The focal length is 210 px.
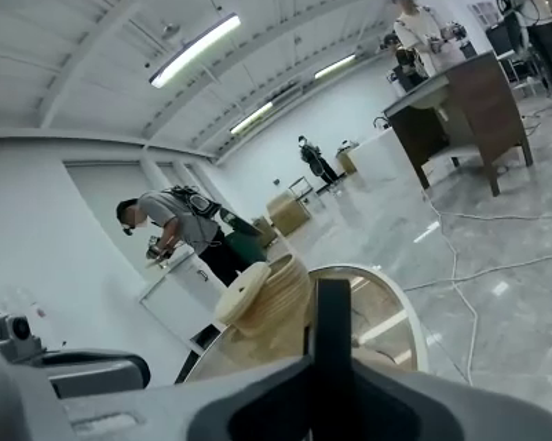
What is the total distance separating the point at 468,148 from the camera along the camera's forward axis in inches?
42.02

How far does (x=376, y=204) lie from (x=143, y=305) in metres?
2.462

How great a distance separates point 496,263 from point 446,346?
1.325ft

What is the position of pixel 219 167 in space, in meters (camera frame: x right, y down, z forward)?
(-1.560, -1.456, 5.860)

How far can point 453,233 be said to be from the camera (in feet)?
2.735

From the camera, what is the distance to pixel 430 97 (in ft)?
3.293

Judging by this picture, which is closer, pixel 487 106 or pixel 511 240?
pixel 511 240

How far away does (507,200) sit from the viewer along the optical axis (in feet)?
2.283

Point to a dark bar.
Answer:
(328,321)

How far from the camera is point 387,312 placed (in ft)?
0.805

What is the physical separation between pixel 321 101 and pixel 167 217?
501.3 centimetres

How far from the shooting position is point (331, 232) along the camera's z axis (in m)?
2.309

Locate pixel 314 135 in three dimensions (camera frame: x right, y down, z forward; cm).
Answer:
(92.0, -220.0, 524.2)

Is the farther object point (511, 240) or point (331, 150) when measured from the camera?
point (331, 150)

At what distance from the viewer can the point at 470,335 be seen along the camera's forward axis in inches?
15.54

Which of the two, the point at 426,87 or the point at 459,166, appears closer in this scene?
the point at 426,87

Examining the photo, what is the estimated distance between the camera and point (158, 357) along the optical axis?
1.482 m

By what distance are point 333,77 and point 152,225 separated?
524.3 centimetres
